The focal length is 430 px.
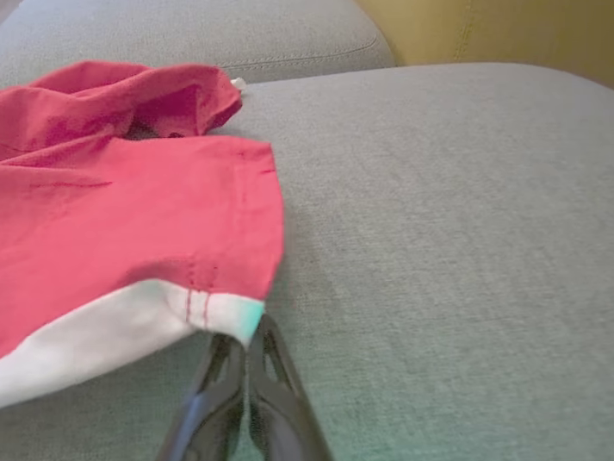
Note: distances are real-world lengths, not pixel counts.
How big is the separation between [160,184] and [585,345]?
17.8 centimetres

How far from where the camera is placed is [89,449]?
0.116m

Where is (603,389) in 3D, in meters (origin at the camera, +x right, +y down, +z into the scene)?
(0.098, 0.053, 0.148)

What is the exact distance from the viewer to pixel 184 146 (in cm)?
21.3

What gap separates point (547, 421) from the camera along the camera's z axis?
0.137 metres

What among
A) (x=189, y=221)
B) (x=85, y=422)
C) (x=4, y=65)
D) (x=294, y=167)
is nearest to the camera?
(x=85, y=422)

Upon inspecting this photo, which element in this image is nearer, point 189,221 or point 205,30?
point 189,221

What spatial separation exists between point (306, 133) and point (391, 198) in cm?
8.0

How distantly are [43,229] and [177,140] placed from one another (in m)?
0.081

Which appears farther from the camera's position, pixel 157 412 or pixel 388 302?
pixel 388 302

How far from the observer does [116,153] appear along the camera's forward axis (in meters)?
0.216

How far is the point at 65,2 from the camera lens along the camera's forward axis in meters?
0.596

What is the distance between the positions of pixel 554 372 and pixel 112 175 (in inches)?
7.92

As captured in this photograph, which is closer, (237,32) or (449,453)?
(449,453)

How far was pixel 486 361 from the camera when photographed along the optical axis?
15.2 cm

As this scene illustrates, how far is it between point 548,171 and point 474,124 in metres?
0.059

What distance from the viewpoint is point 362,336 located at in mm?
156

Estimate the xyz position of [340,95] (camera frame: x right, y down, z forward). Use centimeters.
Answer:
(2.3, -9.7, 33.3)

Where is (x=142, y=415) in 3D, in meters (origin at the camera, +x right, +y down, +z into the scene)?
(-0.053, 0.060, 0.125)

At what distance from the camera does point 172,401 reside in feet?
0.425

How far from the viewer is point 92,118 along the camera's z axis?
225mm

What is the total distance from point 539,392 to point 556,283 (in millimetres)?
54

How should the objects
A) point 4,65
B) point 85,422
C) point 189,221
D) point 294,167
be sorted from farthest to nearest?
point 4,65 → point 294,167 → point 189,221 → point 85,422
